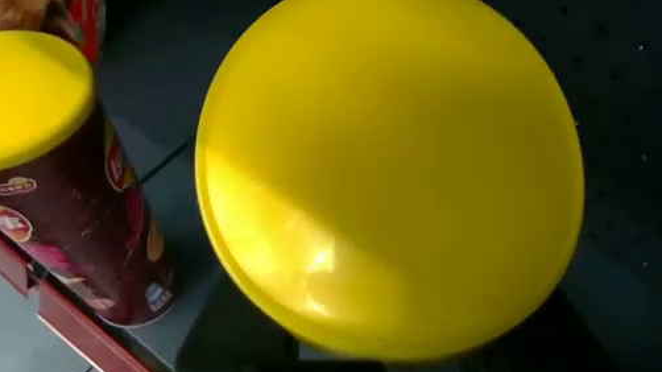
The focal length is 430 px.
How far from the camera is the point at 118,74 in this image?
0.455m

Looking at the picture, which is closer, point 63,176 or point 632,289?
point 63,176

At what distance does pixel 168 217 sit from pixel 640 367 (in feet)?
1.303

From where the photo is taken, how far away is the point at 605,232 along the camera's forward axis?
1.177ft

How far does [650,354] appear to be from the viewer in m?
0.341

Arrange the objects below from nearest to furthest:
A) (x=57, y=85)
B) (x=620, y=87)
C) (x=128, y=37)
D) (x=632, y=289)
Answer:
(x=57, y=85), (x=620, y=87), (x=632, y=289), (x=128, y=37)

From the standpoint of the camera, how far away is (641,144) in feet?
0.947

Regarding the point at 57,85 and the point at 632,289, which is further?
the point at 632,289

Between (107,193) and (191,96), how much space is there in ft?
0.900

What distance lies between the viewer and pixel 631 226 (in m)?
0.341

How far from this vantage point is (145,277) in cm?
27.1

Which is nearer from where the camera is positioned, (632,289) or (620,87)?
(620,87)

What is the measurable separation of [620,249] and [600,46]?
189 mm

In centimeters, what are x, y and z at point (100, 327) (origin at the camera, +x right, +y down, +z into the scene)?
(-17.0, 10.5, 32.2)

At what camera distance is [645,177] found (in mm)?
304

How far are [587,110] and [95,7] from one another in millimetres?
464

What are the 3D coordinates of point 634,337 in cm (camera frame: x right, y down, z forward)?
(24.5, 12.2, 34.7)

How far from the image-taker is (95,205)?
18.8 centimetres

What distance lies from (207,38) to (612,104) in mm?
411

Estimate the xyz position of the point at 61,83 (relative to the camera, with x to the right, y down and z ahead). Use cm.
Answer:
(-9.7, -3.7, 15.4)

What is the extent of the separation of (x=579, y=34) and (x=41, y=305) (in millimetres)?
428

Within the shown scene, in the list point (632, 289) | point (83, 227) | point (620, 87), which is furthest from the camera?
point (632, 289)

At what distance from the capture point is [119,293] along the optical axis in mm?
260
